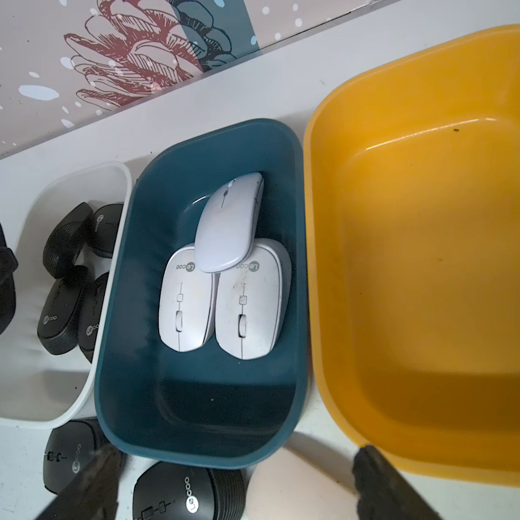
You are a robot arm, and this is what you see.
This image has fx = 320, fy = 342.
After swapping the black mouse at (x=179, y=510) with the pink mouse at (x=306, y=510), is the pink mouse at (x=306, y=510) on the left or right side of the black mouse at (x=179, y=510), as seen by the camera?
left
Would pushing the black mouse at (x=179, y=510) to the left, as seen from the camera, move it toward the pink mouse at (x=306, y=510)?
no
